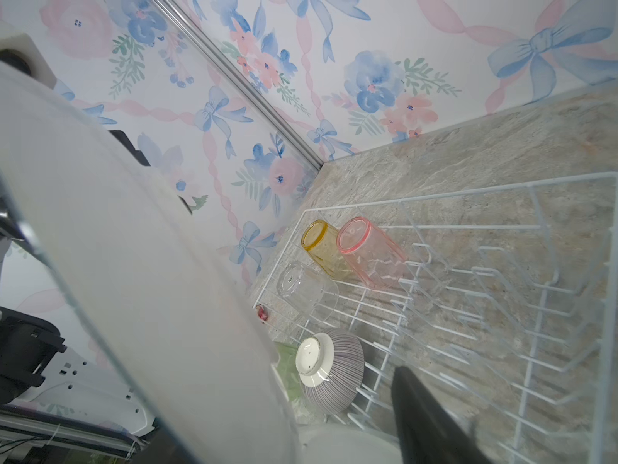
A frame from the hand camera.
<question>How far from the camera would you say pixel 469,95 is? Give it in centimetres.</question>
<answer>49.7 cm</answer>
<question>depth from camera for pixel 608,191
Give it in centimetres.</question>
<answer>28.9 cm</answer>
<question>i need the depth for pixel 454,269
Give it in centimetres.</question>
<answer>36.6 cm</answer>
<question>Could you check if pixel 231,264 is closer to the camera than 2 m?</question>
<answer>yes</answer>
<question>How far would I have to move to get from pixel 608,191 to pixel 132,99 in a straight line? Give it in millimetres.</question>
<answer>957 mm</answer>
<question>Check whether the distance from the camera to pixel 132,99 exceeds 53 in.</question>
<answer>no</answer>
